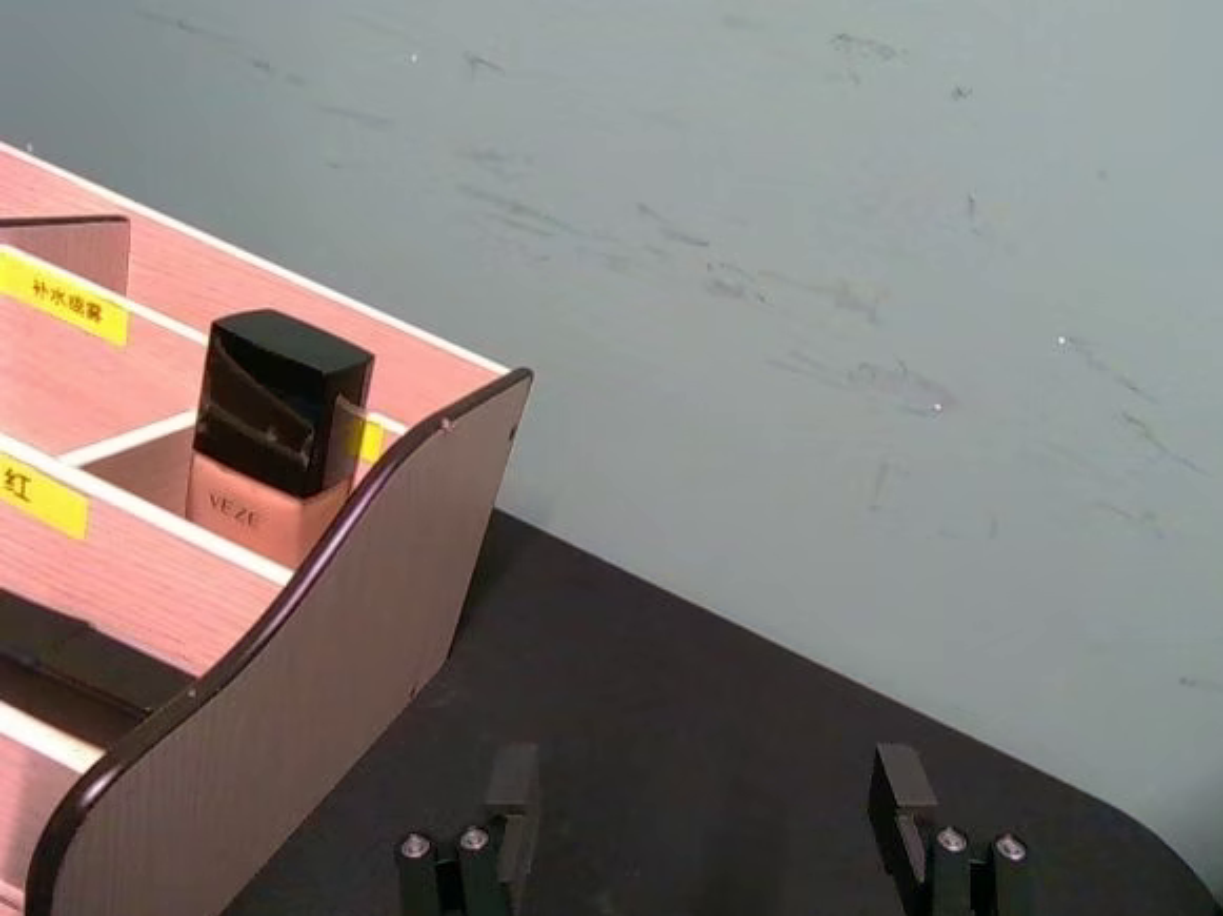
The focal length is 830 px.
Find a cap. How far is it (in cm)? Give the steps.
Position in the image: (283, 384)
Opposite edges: (268, 483), (296, 319)
Span in pixels = √((296 − 268)² + (483 − 319)²) = 166 px
True span ≈ 4.8 cm
Distance from the camera = focal length × true span ÷ span in pixels = 830 × 4.8 ÷ 166 = 24.0 cm
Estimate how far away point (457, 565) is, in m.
0.310
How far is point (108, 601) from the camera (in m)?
0.220
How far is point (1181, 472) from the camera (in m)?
0.393
